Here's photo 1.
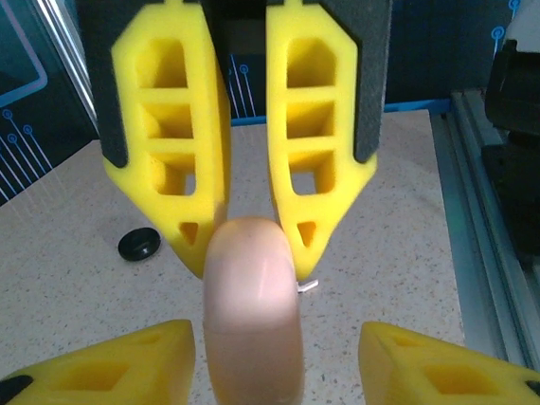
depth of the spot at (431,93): 64.0 centimeters
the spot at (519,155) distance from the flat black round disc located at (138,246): 40.1 centimeters
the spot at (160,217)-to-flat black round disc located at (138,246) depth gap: 33.1 centimeters
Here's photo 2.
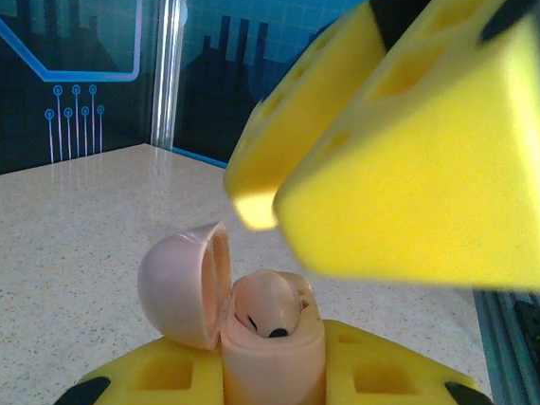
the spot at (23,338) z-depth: 30.1 centimeters
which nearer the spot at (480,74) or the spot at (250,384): the spot at (480,74)
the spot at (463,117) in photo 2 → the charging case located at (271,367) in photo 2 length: 4.8 centimeters
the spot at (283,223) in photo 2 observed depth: 5.6 centimeters
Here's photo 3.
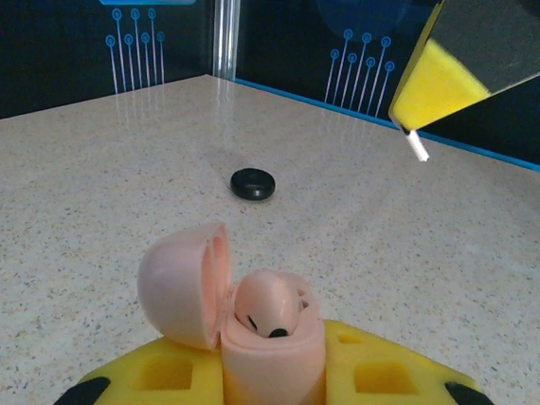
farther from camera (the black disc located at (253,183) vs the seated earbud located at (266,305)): the black disc
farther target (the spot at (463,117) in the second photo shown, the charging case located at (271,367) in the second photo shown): the charging case located at (271,367) in the second photo shown
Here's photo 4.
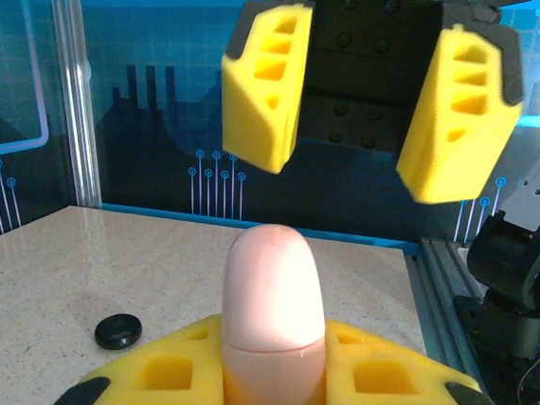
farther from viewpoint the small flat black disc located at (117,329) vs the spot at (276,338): the small flat black disc located at (117,329)
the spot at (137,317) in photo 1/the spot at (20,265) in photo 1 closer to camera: the spot at (137,317) in photo 1
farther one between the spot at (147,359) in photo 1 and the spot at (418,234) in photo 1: the spot at (418,234) in photo 1
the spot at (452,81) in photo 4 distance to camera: 11.8 centimeters
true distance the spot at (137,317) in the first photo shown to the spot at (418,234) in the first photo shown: 28.5 centimeters
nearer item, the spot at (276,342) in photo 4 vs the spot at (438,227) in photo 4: the spot at (276,342) in photo 4
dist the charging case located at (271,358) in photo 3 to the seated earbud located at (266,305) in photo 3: 0.9 centimeters
